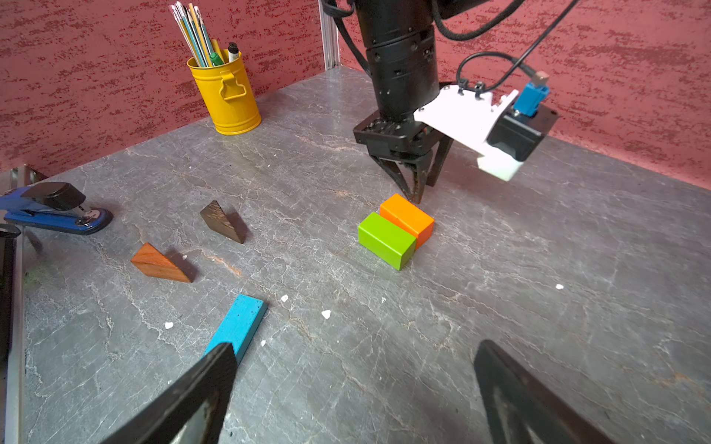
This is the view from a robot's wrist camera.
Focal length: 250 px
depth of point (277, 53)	67 cm
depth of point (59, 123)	46 cm
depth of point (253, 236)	32 cm
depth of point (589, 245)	29 cm
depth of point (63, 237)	34 cm
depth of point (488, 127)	18 cm
